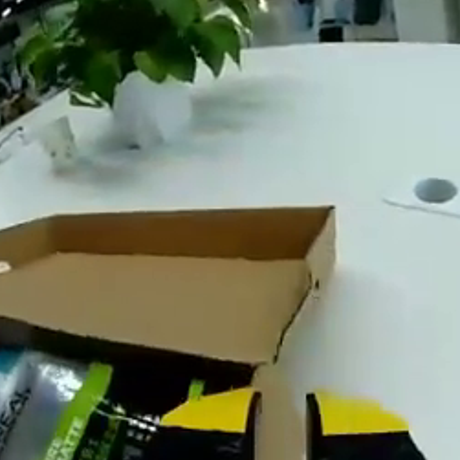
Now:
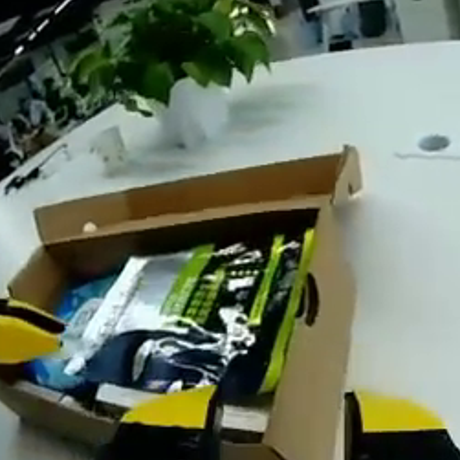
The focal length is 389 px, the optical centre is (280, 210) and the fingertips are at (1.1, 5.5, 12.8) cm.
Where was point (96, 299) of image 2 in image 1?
[0, 374]
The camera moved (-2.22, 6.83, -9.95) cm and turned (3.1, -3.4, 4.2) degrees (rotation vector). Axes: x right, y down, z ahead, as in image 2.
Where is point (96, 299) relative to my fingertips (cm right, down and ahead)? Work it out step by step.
In image 1: (0, 374)
Lens distortion: too large to triangulate
Estimated depth ≈ 32.4 cm
Right of the camera ≈ -17.0 cm
Down from the camera ≈ 8.2 cm
Offset = (right, down, depth) - fingertips = (-17.0, 8.2, 32.4) - (1.1, 5.5, 12.8) = (-18.1, 2.7, 19.6) cm
Between the fingers? no
